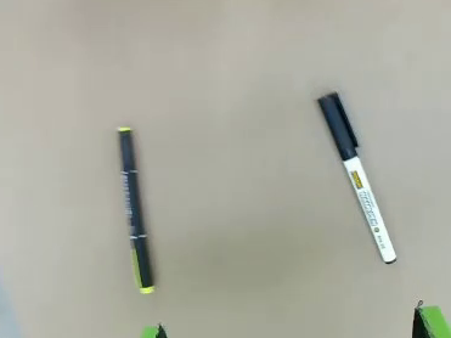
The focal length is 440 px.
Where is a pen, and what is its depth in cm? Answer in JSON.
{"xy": [134, 209], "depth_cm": 33.5}
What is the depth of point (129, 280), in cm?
35.1
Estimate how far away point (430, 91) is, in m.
0.314
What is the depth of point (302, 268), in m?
0.340
